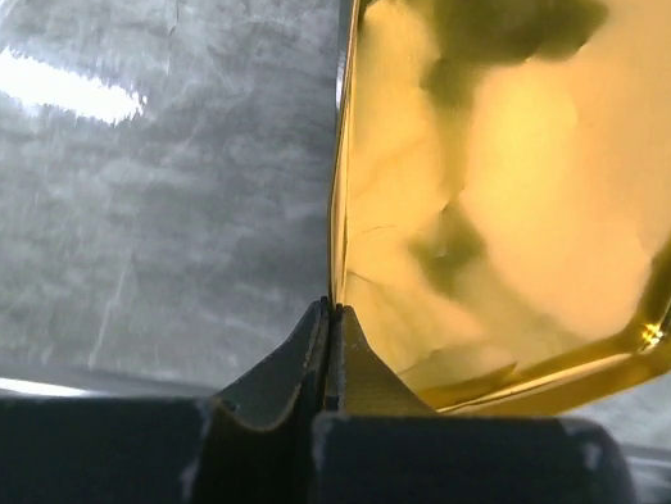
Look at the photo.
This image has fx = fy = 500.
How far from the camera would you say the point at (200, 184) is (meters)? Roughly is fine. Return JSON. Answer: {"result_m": 0.19}
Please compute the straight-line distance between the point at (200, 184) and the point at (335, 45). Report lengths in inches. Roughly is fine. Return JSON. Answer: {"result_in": 3}
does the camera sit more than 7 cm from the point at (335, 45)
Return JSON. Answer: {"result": true}
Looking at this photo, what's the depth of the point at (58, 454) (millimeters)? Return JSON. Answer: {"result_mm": 32}
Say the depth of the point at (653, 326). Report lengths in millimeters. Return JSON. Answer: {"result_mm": 242}
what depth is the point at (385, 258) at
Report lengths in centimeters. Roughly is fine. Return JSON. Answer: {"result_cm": 19}
